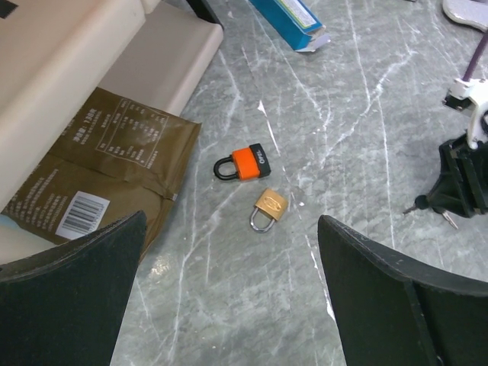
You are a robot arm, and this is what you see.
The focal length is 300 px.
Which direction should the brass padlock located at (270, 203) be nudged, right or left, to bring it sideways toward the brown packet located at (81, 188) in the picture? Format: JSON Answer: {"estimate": "left"}
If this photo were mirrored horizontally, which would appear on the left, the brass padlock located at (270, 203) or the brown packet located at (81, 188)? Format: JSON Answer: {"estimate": "the brass padlock"}
